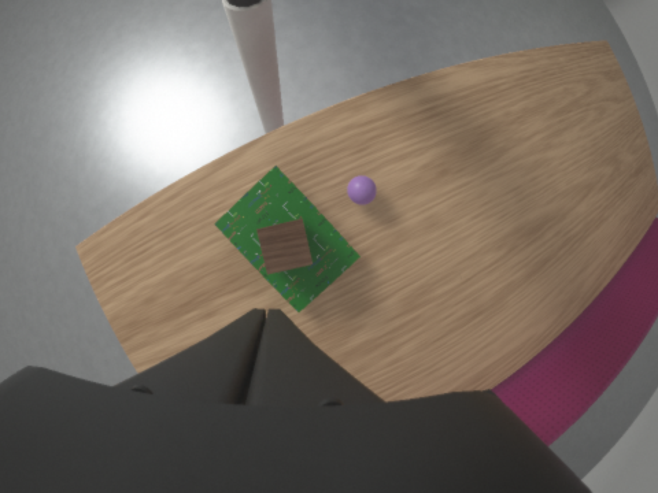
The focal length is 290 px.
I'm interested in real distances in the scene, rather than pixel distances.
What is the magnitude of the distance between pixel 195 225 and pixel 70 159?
4.636 feet

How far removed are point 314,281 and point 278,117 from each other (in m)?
0.796

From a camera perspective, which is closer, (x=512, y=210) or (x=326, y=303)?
(x=326, y=303)

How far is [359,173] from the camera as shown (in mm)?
441

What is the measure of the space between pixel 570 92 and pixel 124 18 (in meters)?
2.098

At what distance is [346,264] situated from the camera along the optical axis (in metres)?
0.419

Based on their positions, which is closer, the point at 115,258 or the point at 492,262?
the point at 115,258

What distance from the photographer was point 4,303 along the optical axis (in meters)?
1.057

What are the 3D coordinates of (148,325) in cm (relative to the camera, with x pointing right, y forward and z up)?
(-30.3, 41.9, -13.7)

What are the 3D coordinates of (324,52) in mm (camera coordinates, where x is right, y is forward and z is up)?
(4, 1210, 940)

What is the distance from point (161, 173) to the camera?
45.89 inches

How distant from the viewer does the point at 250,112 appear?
119.5cm

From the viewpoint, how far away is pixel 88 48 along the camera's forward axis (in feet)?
3.341

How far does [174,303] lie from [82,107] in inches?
59.90

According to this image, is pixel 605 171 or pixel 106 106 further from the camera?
pixel 106 106

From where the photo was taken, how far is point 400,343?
0.474m

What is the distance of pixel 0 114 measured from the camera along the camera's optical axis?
3.055 ft
